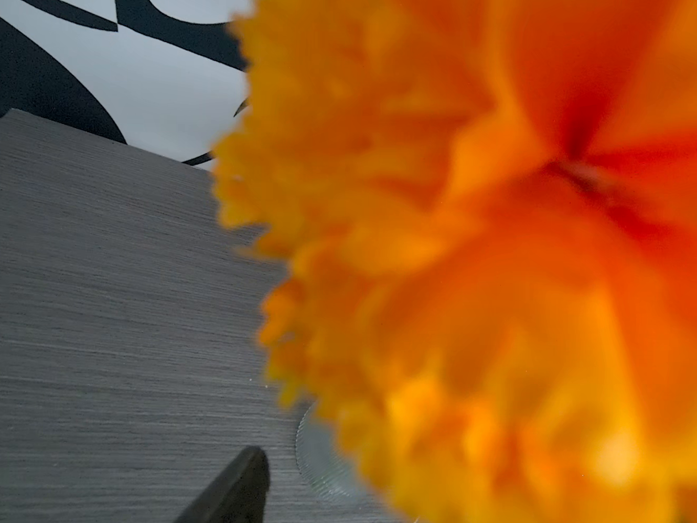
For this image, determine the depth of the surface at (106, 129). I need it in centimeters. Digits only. 42.3
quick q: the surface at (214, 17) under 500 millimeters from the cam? Yes.
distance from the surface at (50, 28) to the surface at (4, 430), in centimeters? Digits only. 31.5
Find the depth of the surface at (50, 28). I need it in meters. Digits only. 0.350
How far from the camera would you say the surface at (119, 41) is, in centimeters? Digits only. 35.8
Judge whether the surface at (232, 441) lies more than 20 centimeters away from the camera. Yes.
